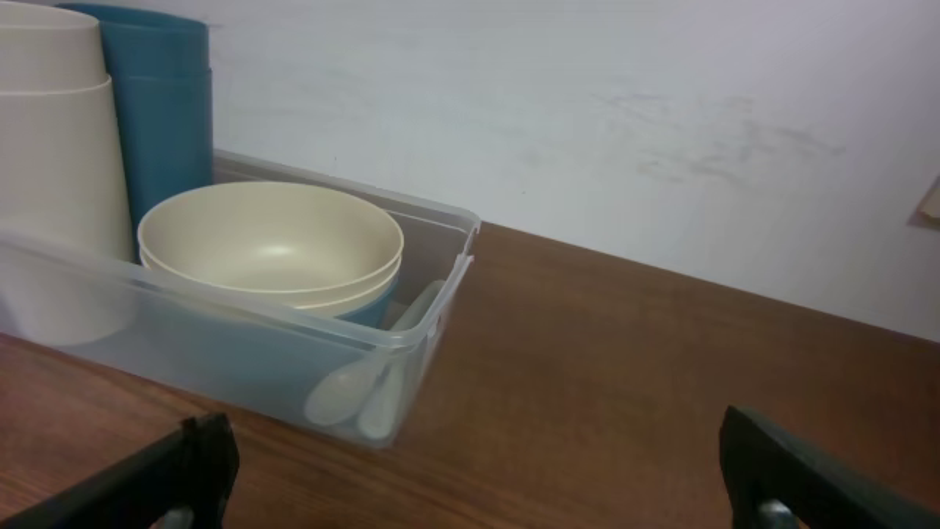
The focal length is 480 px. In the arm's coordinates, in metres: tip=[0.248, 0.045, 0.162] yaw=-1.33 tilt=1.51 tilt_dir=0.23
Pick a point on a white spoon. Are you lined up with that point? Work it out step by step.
White spoon: pixel (338, 397)
Where the gripper would land if it went straight down: below the picture
Error right in the picture ≈ -0.052 m
Error up in the picture ≈ 0.136 m
Picture right, in the arm's axes = (cos(yaw), sin(yaw)) = (cos(-1.33), sin(-1.33)) = (0.238, -0.971)
Picture up, in the arm's axes = (-sin(yaw), cos(yaw)) = (0.971, 0.238)
Move = error right * picture right + error up * picture up = -0.052 * (0.238, -0.971) + 0.136 * (0.971, 0.238) = (0.120, 0.083) m
Target = tip + move = (0.248, 0.045) + (0.120, 0.083) = (0.368, 0.128) m
Distance to move = sqrt(0.120^2 + 0.083^2) = 0.146 m
Lined up (within 0.02 m)? 0.146 >= 0.02, so no
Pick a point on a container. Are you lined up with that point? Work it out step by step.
Container: pixel (250, 357)
Where the gripper would land if it went straight down: below the picture
Error right in the picture ≈ -0.104 m
Error up in the picture ≈ 0.144 m
Picture right, in the arm's axes = (cos(yaw), sin(yaw)) = (cos(-1.33), sin(-1.33)) = (0.238, -0.971)
Picture up, in the arm's axes = (-sin(yaw), cos(yaw)) = (0.971, 0.238)
Move = error right * picture right + error up * picture up = -0.104 * (0.238, -0.971) + 0.144 * (0.971, 0.238) = (0.115, 0.135) m
Target = tip + move = (0.248, 0.045) + (0.115, 0.135) = (0.363, 0.180) m
Distance to move = sqrt(0.115^2 + 0.135^2) = 0.177 m
Lined up (within 0.02 m)? 0.177 >= 0.02, so no
